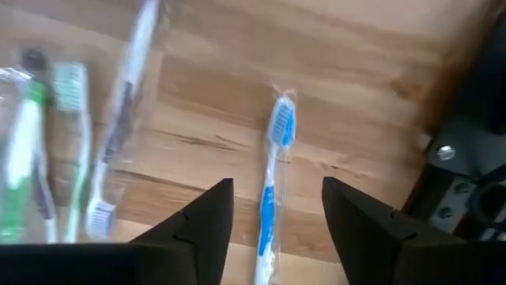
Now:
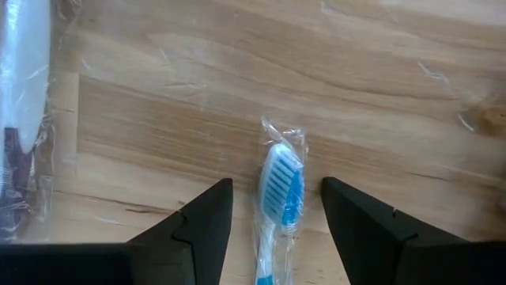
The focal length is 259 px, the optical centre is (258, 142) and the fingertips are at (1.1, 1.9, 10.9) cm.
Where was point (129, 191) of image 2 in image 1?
[186, 128]
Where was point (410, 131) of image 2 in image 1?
[359, 93]
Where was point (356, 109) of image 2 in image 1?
[326, 79]
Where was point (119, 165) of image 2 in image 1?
[181, 111]
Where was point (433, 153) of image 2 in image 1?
[372, 108]
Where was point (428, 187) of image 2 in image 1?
[369, 129]
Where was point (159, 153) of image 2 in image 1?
[207, 103]
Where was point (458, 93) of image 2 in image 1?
[386, 72]
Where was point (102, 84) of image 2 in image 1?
[176, 59]
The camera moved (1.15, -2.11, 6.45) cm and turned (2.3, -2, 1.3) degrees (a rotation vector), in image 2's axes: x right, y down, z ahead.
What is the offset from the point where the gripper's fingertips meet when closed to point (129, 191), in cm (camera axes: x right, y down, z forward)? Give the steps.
Match in image 1: (186, 128)
Lens distortion: small
Without the rotation = (186, 128) rotated by (-2.3, 2, -1.3) degrees = (196, 140)
Shift in x = 196 − 129 = 67 px
Pixels from centre = 196 − 258 = -62 px
Depth = (focal length × move right − pixels from centre × move ahead) ÷ shift = (259 × 1.15 − (-62) × 6.45) ÷ 67 = (297.85 − (-399.9)) ÷ 67 = 697.75 ÷ 67 = 10.4 cm
Right of the camera = (x − centre x) × depth ÷ focal length = (129 − 258) × 10.4 ÷ 259 = -5.2 cm
Down from the camera = (y − centre y) × depth ÷ focal length = (191 − 142) × 10.4 ÷ 259 = 2.0 cm
From the fingertips = (right, down, depth) − fingertips = (-5.2, 2.0, 10.4) − (1.1, 1.9, 10.9) = (-6.3, 0.1, -0.5) cm
Would closing now pinch that exact spot? no
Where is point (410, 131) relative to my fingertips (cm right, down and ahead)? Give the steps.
Match in image 1: (359, 93)
Lens distortion: small
Without the rotation = (359, 93) rotated by (-2.3, 2, -1.3) degrees = (368, 101)
Shift in x = 368 − 410 = -42 px
Pixels from centre = 368 − 258 = 110 px
Depth = (focal length × move right − pixels from centre × move ahead) ÷ shift = (259 × 1.15 − 110 × 6.45) ÷ (-42) = (297.85 − 709.5) ÷ (-42) = -411.65 ÷ (-42) = 9.8 cm
Right of the camera = (x − centre x) × depth ÷ focal length = (410 − 258) × 9.8 ÷ 259 = 5.8 cm
Down from the camera = (y − centre y) × depth ÷ focal length = (131 − 142) × 9.8 ÷ 259 = -0.4 cm
From the fingertips = (right, down, depth) − fingertips = (5.8, -0.4, 9.8) − (1.1, 1.9, 10.9) = (4.7, -2.3, -1.1) cm
Would closing now pinch that exact spot? no
